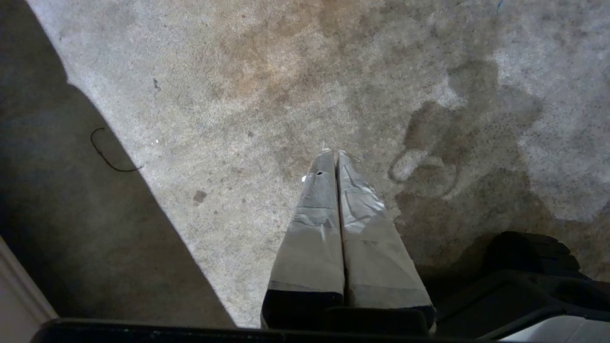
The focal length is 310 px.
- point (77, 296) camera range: 0.560 meters
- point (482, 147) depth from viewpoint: 0.482 meters
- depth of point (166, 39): 0.465 meters
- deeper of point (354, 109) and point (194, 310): point (194, 310)
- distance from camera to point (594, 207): 0.496 meters
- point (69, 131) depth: 0.500 meters
